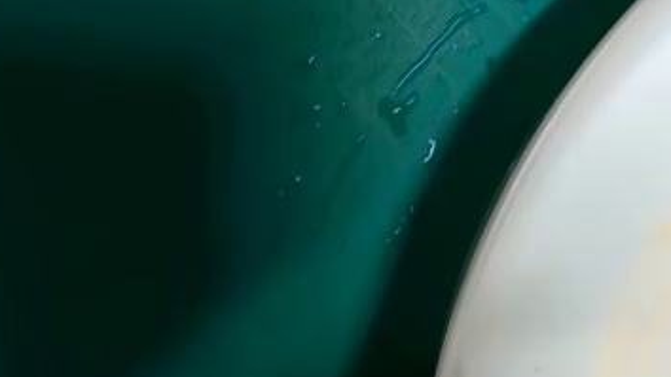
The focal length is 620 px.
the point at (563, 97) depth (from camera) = 8.9 cm.
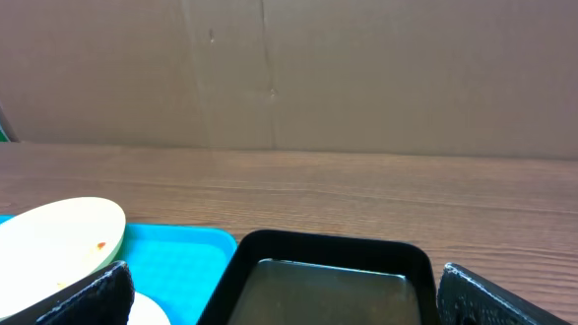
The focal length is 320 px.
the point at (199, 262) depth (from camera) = 36.9 cm.
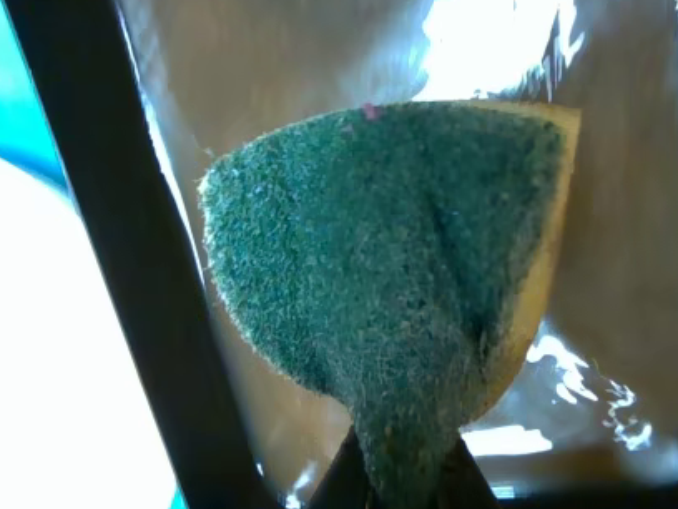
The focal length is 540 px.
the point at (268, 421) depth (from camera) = 21.5 cm.
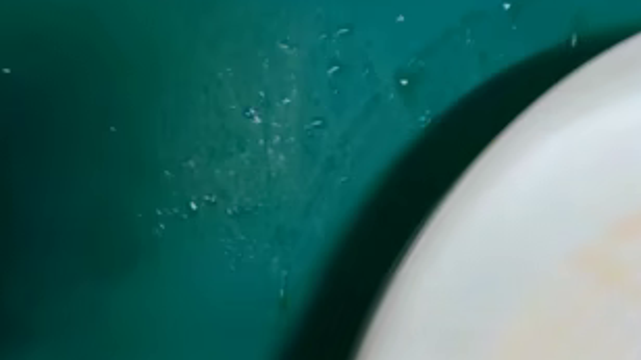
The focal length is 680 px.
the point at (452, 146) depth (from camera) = 12.8 cm.
